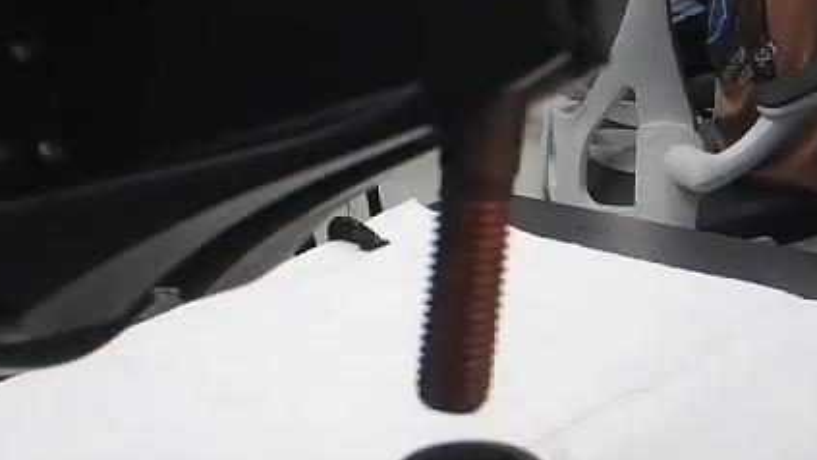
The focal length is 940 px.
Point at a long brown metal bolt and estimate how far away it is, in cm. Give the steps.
Location: (483, 147)
Opposite edges: (447, 410), (487, 103)
Apparent size = √((487 − 447)² + (410 − 103)²) = 310 px
True size ≈ 3.5 cm
Depth = focal length × true size / apparent size = 940 × 3.5 / 310 = 10.6 cm
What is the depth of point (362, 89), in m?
0.104
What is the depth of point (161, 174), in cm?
10.6
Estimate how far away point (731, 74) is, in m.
1.584
